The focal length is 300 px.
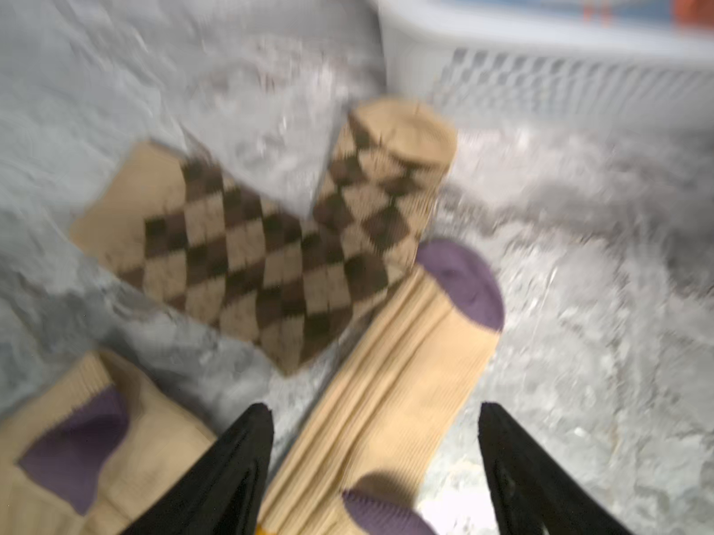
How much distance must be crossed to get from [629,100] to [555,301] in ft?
0.45

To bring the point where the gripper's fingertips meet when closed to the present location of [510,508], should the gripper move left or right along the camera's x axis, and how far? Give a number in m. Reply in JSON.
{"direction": "right", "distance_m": 0.034}

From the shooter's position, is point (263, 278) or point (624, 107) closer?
point (263, 278)

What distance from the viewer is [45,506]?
0.487 ft

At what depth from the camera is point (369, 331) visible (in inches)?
7.18

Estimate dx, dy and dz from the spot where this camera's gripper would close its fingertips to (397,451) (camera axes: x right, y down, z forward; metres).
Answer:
(0.017, 0.051, 0.075)

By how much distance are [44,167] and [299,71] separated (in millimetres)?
162

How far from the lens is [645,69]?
0.477ft

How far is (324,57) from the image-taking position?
21.4cm

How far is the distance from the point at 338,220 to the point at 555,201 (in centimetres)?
16.1

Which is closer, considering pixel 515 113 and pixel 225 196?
pixel 225 196

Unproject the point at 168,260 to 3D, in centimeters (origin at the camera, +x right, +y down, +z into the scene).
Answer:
(-10.6, -0.4, 17.8)

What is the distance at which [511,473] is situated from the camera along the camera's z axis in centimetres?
7.6

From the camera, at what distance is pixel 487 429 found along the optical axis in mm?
92

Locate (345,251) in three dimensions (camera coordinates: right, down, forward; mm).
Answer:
(-6, -9, 174)

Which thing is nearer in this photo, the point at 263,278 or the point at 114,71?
the point at 263,278

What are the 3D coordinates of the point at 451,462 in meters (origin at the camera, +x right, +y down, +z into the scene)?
(0.055, 0.106, 0.174)

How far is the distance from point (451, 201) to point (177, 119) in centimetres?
18.7

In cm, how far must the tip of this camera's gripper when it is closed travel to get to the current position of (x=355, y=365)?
8.3

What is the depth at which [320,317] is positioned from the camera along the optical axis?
0.15 m

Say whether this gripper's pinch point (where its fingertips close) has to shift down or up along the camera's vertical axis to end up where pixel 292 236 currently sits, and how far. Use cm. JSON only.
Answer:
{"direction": "up", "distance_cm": 6.4}

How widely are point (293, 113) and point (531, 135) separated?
0.584 feet

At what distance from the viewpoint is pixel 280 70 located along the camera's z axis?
20.9 centimetres

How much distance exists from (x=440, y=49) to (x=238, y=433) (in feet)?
0.54

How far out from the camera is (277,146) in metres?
0.20
